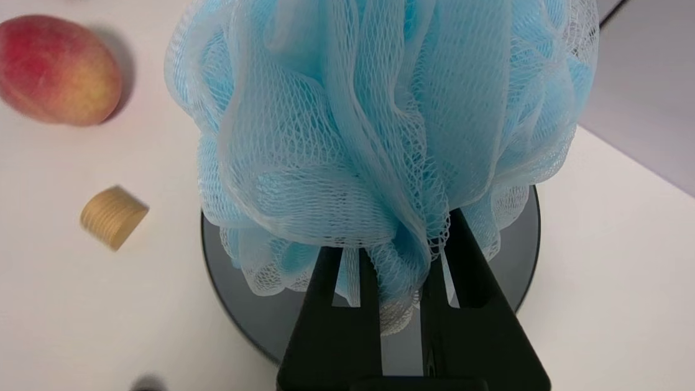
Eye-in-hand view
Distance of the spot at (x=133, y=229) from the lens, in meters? About 0.299 meters
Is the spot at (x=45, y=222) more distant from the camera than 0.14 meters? Yes
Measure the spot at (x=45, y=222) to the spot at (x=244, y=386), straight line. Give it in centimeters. About 18.9 centimeters
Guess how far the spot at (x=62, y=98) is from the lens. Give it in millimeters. About 260 millimeters
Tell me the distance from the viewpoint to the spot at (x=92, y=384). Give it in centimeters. About 26.6 centimeters
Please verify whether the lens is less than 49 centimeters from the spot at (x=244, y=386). Yes
